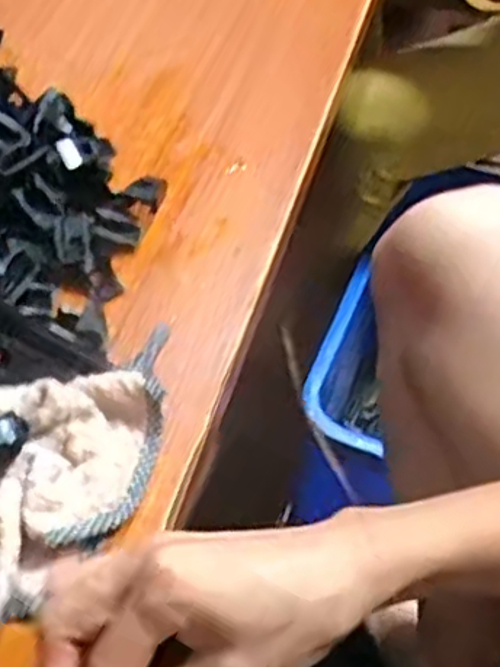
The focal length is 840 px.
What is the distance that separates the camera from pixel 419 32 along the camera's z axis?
1.16 metres

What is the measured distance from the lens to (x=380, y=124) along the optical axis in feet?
2.51

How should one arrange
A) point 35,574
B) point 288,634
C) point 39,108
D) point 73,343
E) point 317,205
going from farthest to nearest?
point 317,205, point 39,108, point 73,343, point 35,574, point 288,634

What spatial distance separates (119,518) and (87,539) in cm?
1.9

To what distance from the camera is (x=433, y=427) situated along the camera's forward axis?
0.44 m

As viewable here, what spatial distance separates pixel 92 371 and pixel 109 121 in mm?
210

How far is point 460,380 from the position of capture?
0.43 m

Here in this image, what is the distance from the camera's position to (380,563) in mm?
316

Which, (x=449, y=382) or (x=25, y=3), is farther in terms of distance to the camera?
(x=25, y=3)

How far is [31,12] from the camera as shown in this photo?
645 mm

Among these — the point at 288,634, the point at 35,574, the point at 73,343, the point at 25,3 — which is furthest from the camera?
the point at 25,3

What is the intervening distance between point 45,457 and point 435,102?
2.086 feet

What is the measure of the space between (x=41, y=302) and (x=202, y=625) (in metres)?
0.22

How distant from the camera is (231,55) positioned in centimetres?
66.9

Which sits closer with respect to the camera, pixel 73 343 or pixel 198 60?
pixel 73 343

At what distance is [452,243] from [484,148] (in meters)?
0.53

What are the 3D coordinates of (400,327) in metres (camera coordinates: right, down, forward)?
(0.079, -0.003, 0.441)

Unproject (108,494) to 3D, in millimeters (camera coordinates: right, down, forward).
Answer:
(-63, 72, 377)

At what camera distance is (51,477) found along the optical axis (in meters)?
0.38

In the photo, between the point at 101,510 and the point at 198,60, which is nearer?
the point at 101,510

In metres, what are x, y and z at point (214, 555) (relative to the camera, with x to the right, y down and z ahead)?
(-0.013, 0.080, 0.304)

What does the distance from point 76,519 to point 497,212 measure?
259mm

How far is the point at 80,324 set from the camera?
44.2 cm
